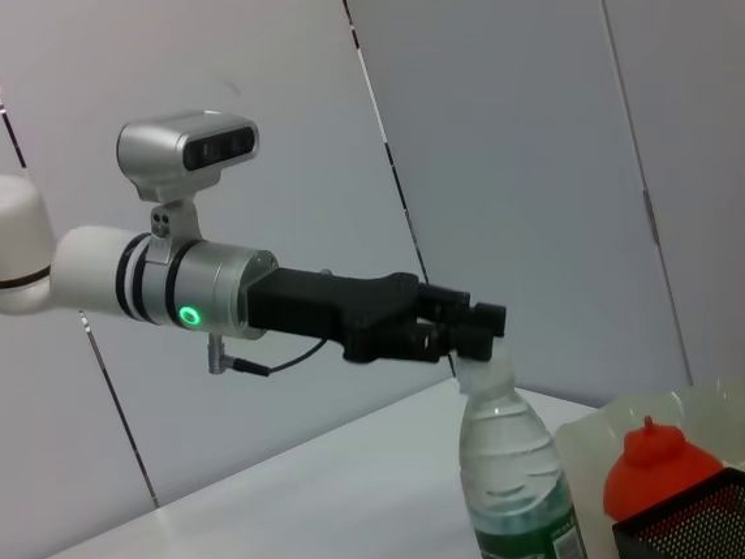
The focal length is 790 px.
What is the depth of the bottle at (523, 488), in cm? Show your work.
Real span ≈ 5.8 cm
Edges: (466, 504), (564, 478)
Span in the image = sqrt((564 - 466)^2 + (504 - 478)^2) = 101 px
Distance from the camera = focal length * real span / span in the image = 790 * 5.8 / 101 = 45.4 cm
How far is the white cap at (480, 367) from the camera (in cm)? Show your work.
Real span ≈ 3.1 cm
Edges: (457, 373), (510, 361)
Span in the image = sqrt((510 - 457)^2 + (373 - 361)^2) = 54 px
Distance from the camera = focal length * real span / span in the image = 790 * 3.1 / 54 = 45.4 cm
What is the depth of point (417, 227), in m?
1.012
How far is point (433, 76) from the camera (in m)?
0.857
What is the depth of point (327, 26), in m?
0.947
